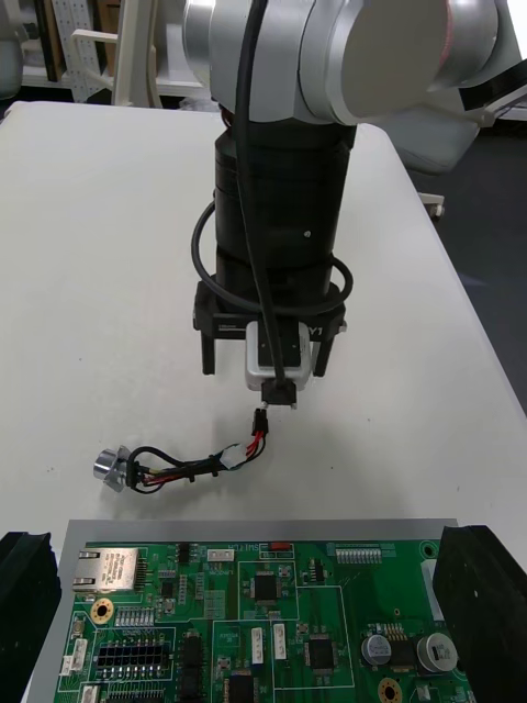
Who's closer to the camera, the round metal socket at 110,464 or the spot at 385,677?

spot at 385,677

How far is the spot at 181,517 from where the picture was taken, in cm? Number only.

36.9

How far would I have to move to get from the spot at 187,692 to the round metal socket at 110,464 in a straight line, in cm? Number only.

21.9

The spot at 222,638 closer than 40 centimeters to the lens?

yes

